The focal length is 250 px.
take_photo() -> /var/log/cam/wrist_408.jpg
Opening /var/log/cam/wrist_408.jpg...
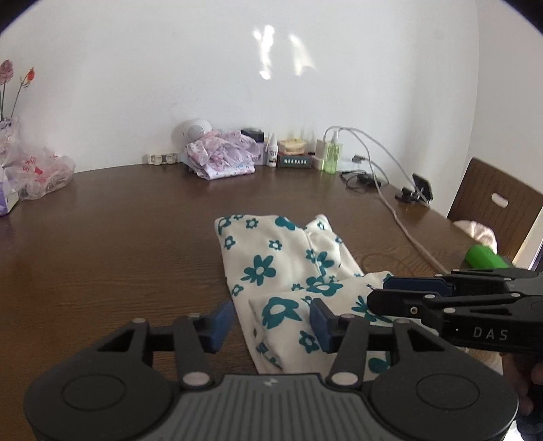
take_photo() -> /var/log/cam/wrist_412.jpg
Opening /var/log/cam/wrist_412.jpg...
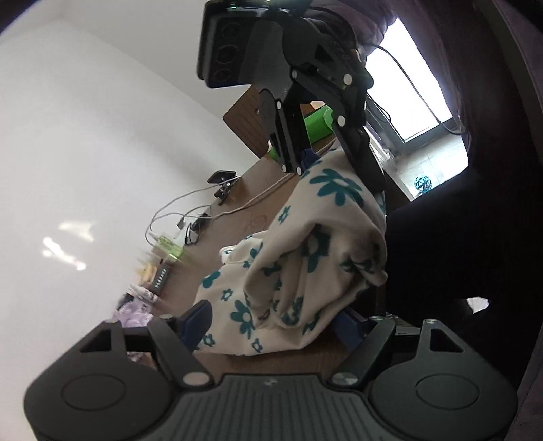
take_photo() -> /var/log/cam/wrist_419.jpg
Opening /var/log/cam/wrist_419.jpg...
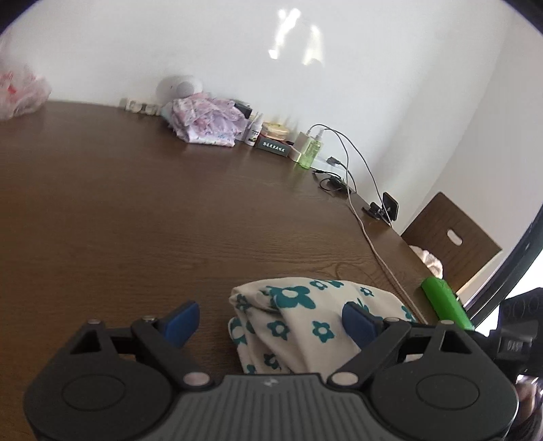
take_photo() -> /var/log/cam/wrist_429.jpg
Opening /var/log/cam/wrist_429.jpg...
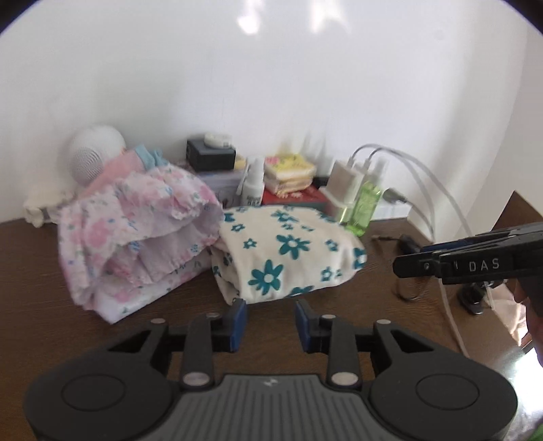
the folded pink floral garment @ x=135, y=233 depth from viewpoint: 18.0 centimetres.
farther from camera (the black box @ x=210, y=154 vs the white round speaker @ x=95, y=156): The black box.
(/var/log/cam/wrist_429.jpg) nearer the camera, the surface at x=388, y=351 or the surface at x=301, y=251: The surface at x=388, y=351.
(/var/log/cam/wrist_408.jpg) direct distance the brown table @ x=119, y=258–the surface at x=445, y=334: 33.1 centimetres.
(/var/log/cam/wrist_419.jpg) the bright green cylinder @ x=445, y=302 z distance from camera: 36.6 centimetres.
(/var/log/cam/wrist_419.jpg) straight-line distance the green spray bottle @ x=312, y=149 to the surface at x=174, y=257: 59.3 centimetres.
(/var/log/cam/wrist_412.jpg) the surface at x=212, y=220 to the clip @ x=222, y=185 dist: 12.9 centimetres.
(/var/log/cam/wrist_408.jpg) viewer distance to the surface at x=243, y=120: 70.6 centimetres.
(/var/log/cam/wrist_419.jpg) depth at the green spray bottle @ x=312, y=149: 69.6 centimetres.
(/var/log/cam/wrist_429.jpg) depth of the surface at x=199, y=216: 23.9 centimetres.
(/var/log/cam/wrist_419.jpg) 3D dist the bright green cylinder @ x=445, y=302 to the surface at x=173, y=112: 66.8 centimetres.
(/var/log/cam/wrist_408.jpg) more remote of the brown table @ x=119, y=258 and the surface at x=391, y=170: The surface at x=391, y=170.
